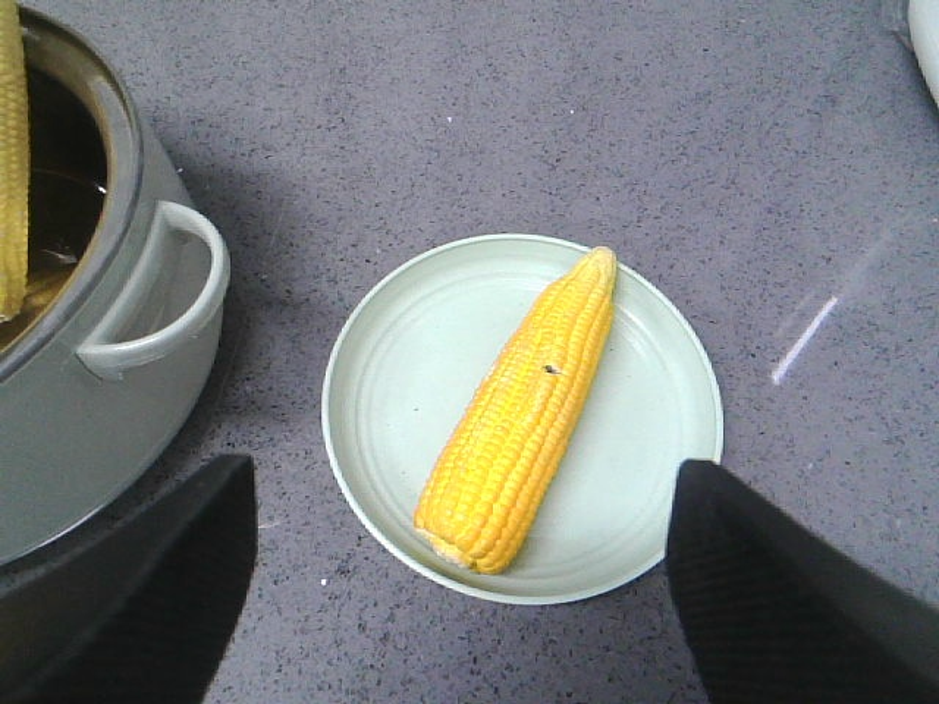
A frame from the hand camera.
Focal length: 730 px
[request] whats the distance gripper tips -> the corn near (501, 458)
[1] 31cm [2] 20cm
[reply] 2
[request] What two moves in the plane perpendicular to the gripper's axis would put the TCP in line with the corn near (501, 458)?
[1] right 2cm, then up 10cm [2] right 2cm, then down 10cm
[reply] 2
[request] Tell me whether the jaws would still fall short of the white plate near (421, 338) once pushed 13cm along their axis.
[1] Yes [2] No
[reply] 1
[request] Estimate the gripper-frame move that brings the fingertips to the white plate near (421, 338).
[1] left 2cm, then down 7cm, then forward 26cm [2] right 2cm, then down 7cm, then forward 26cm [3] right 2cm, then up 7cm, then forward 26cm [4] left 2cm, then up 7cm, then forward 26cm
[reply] 1
